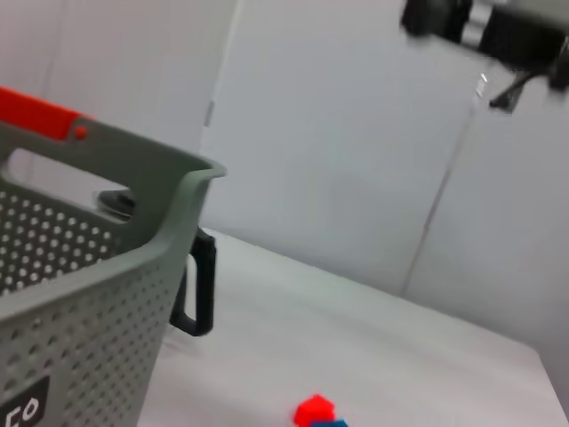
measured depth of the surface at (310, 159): 85.8 centimeters
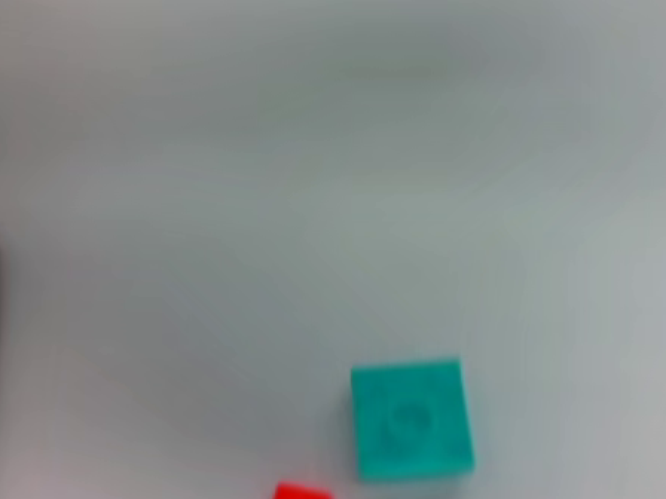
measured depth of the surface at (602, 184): 29.1 centimeters
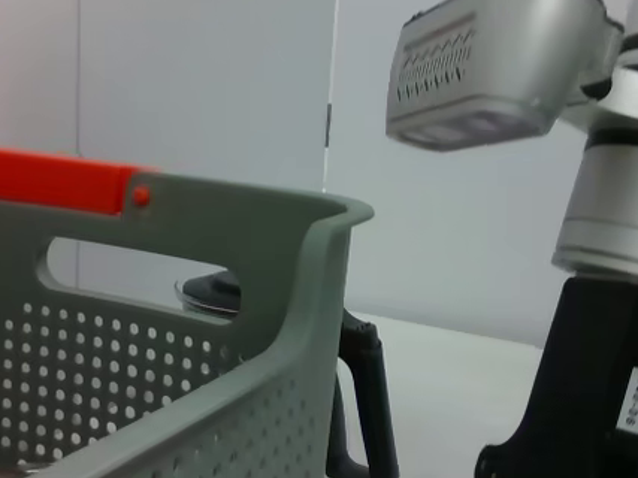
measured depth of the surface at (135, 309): 41.7 centimeters
